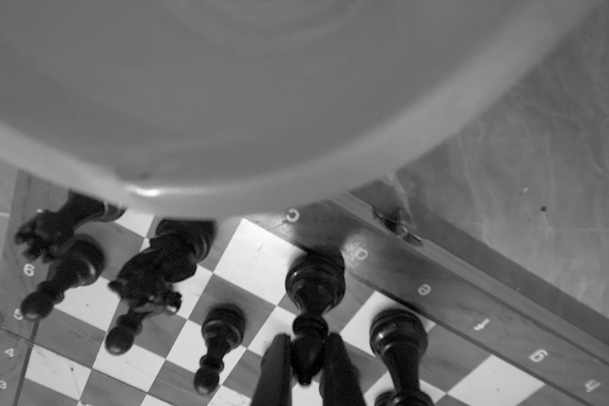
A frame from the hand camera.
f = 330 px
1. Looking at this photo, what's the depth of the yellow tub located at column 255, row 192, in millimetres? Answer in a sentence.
The yellow tub located at column 255, row 192 has a depth from the camera of 42 mm.
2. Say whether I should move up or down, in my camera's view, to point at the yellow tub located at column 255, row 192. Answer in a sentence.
To aim directly at the yellow tub located at column 255, row 192, the end effector must shift, in its own camera frame, up.
